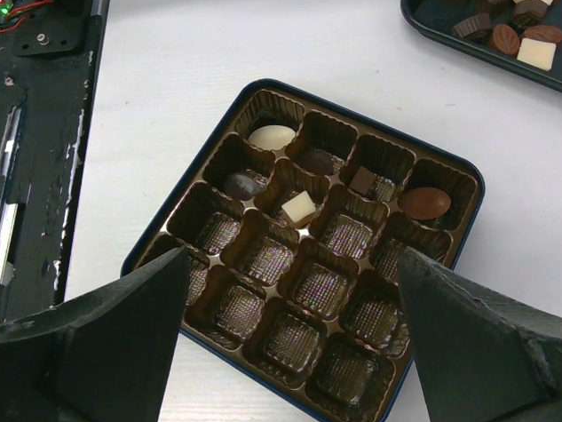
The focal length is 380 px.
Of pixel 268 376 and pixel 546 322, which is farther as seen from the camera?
pixel 268 376

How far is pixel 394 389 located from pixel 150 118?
298mm

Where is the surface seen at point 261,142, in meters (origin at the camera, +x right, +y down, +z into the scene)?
(-0.015, -0.054, 0.306)

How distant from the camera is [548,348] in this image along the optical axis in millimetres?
59

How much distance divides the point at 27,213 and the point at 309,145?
24.8cm

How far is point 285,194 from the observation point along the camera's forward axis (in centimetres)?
29.0

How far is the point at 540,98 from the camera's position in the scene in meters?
0.316

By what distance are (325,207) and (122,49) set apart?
0.910 ft

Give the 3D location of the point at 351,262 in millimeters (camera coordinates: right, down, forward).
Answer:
(46, 34, 249)

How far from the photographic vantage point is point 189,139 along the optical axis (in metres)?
0.344

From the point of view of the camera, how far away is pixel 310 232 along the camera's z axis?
0.255 meters

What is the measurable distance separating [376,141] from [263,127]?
96 millimetres

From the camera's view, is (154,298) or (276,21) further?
(276,21)

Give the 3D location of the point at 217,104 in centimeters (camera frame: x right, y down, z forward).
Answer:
(-5.8, -9.7, 35.3)

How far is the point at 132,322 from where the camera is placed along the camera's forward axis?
0.098 meters

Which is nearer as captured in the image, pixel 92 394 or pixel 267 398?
pixel 92 394

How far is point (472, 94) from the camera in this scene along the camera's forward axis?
12.77 inches

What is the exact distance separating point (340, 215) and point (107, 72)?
271 millimetres

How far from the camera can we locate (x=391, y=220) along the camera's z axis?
0.255 m

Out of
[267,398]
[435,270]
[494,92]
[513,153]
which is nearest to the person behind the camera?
[435,270]

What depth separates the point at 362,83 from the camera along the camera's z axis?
34.2cm

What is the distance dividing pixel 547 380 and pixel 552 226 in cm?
27.5

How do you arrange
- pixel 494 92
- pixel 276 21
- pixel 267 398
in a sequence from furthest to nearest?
pixel 276 21 > pixel 494 92 > pixel 267 398
